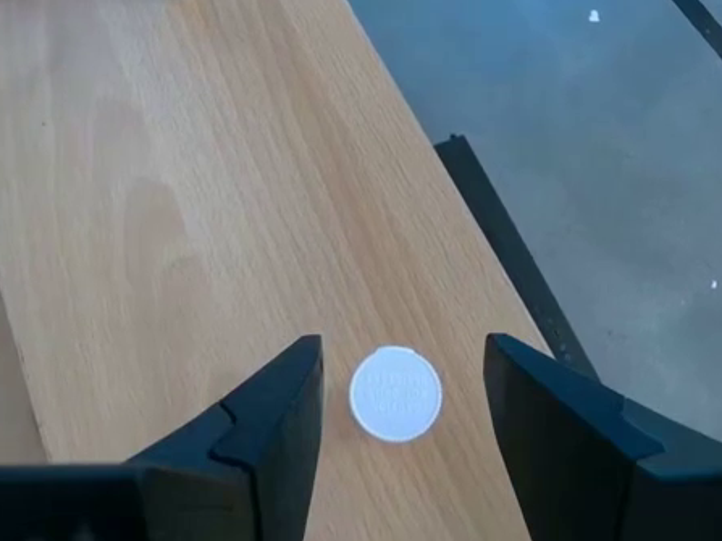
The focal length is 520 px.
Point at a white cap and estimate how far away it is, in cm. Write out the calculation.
Pixel: (396, 385)
Edge pixels: (357, 369), (433, 420)
Apparent size = √((433 - 357)² + (420 - 369)²) = 92 px
Actual size ≈ 2.5 cm
Distance from the camera = focal length × actual size / apparent size = 520 × 2.5 / 92 = 14.1 cm
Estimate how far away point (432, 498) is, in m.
0.20
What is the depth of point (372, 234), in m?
0.23
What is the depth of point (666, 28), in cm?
149.0
